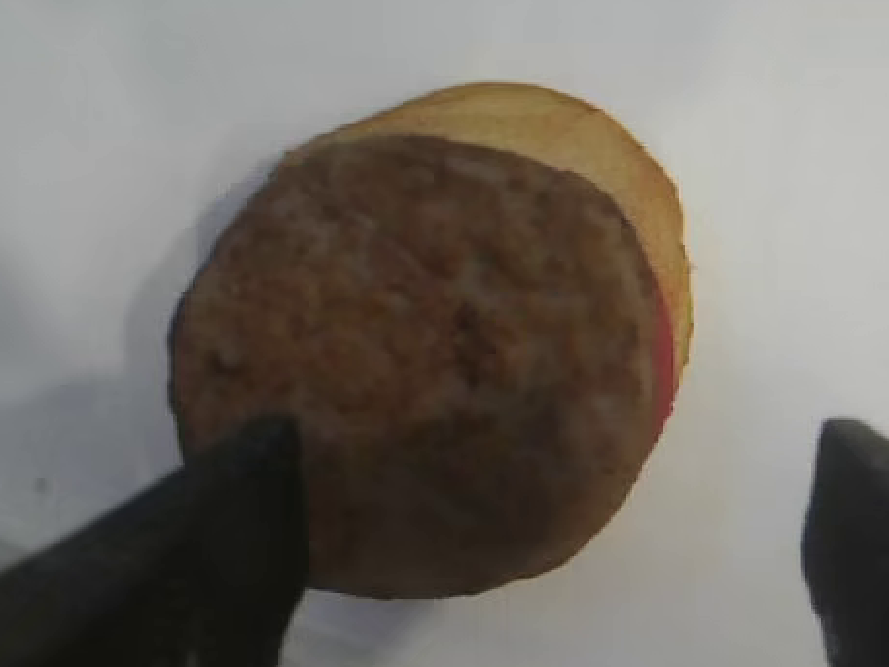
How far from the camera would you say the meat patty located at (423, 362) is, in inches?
6.7 inches
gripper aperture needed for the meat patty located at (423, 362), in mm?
89 millimeters
